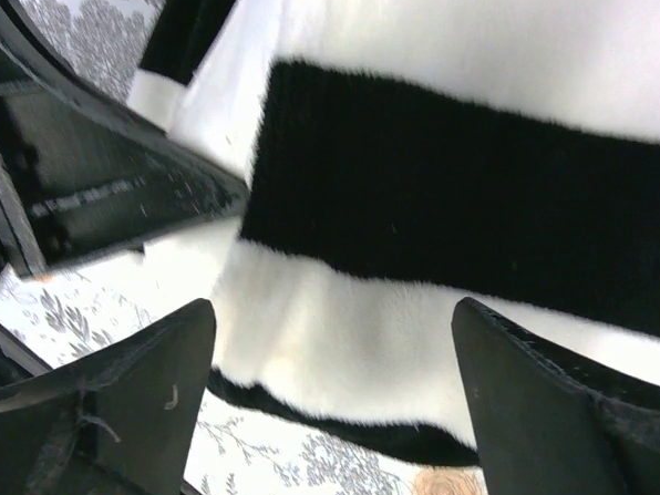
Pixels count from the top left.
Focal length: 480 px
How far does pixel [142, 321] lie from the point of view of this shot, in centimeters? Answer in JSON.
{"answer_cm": 32.8}
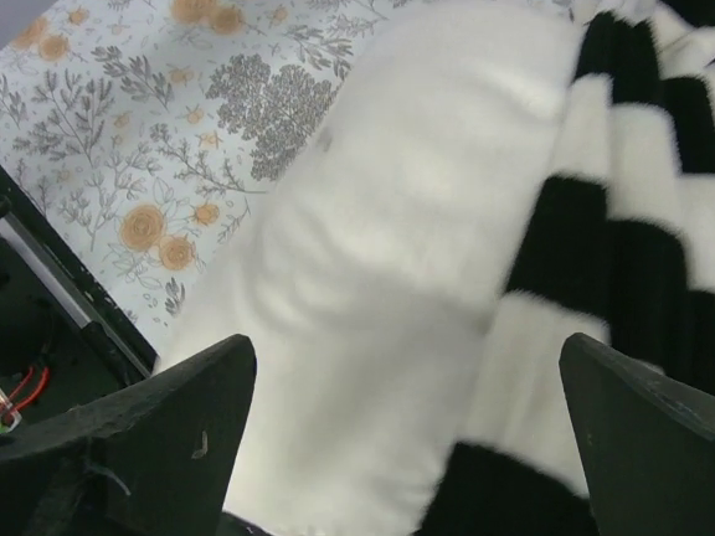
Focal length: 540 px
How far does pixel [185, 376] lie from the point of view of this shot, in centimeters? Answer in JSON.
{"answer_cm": 11.2}
